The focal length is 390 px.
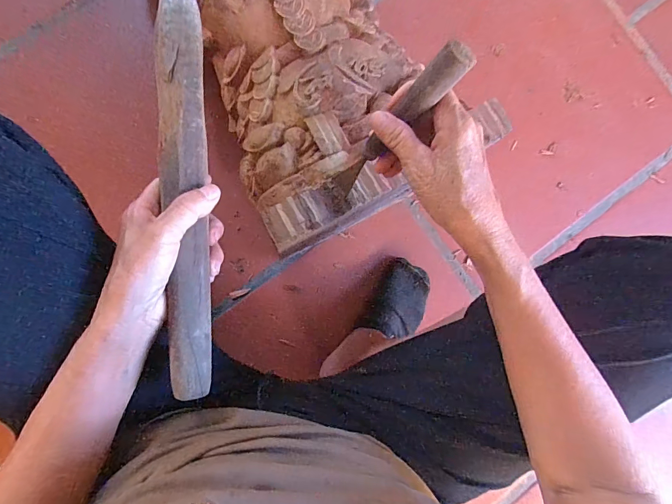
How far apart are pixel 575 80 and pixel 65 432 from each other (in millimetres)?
873

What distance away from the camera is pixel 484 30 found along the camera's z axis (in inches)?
27.45

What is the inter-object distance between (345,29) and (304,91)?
10.0cm

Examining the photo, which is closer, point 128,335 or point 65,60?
point 128,335

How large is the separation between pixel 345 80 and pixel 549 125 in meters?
0.442

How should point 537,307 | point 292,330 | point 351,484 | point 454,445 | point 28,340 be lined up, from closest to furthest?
point 351,484, point 537,307, point 28,340, point 454,445, point 292,330

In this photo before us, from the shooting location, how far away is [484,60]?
68.8cm

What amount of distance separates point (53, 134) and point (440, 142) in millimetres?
680

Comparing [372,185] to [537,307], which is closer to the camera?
[537,307]

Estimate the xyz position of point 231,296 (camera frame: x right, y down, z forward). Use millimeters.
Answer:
(-163, 69, 595)

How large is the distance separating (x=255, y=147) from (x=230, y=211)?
0.639ft

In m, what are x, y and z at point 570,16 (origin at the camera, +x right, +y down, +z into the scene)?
(0.416, -0.419, 0.720)

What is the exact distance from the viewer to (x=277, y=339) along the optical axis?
59.4 cm

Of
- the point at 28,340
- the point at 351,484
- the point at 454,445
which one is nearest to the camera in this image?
the point at 351,484

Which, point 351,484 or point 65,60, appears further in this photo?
point 65,60

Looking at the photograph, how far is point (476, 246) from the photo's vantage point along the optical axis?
0.300 meters

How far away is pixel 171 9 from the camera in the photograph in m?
0.315

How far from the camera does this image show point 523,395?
0.318 metres

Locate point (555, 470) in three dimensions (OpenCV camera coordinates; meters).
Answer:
(0.162, 0.162, 0.300)

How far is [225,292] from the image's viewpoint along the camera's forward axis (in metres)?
0.593

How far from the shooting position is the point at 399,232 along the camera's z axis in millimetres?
678

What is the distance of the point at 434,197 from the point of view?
300 millimetres

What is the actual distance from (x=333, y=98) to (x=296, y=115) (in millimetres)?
45
